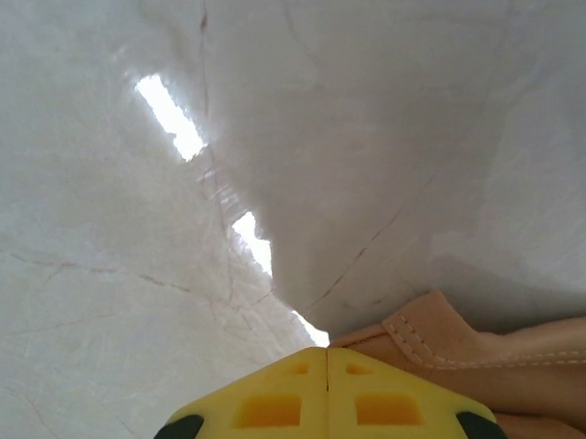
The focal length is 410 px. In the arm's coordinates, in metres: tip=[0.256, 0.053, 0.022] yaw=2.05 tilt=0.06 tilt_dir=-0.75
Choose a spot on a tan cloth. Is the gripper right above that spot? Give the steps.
Tan cloth: at (571, 386)
Going straight down, the gripper lands at: (329, 343)
Error right in the image: about 0.056 m
Error up in the image: about -0.005 m
Image right, in the arm's axes = (cos(yaw), sin(yaw)) = (cos(2.05), sin(2.05)) = (-0.461, 0.887)
Image up, in the arm's axes = (-sin(yaw), cos(yaw)) = (-0.887, -0.461)
Move = error right * image right + error up * image up = 0.056 * (-0.461, 0.887) + (-0.005) * (-0.887, -0.461) = (-0.021, 0.052) m
Target = tip + move = (0.256, 0.053) + (-0.021, 0.052) = (0.235, 0.105) m
Distance to move = sqrt((-0.021)^2 + 0.052^2) = 0.056 m
Lined up (within 0.02 m)? 0.056 >= 0.02, so no
